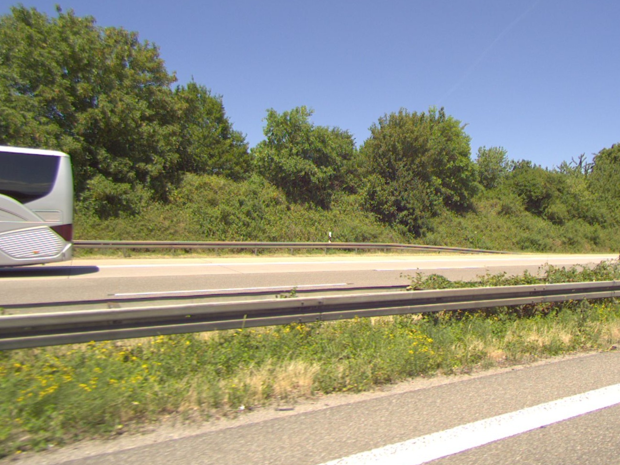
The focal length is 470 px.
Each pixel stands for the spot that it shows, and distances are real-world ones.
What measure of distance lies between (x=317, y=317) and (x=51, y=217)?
1163 cm

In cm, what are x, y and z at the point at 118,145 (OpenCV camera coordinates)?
(-1125, -494, 2943)

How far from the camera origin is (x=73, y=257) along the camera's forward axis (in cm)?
1470

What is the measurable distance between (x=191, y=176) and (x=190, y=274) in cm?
1601

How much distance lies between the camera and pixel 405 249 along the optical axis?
2846cm

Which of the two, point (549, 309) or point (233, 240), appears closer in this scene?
point (549, 309)

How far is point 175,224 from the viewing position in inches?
1054

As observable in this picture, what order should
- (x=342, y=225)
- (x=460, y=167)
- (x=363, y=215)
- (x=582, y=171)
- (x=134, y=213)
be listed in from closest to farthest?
(x=134, y=213)
(x=342, y=225)
(x=363, y=215)
(x=460, y=167)
(x=582, y=171)

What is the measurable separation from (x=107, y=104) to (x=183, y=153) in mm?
5339

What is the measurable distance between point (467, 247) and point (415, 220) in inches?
163

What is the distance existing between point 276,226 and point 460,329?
907 inches

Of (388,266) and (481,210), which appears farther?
(481,210)

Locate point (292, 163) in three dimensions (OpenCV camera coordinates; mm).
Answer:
(-1043, -4329, 30797)

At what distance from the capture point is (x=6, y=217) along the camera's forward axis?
549 inches

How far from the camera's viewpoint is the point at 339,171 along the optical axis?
3577 cm

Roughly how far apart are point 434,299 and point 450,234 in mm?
29511

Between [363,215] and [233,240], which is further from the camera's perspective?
[363,215]

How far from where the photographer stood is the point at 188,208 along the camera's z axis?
1106 inches

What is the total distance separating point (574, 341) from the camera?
19.4ft

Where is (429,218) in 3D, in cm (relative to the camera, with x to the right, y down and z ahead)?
(892, -101, 3444)

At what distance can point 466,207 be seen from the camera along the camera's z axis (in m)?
38.7

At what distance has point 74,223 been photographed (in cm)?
1466

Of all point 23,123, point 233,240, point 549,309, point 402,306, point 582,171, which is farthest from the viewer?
point 582,171
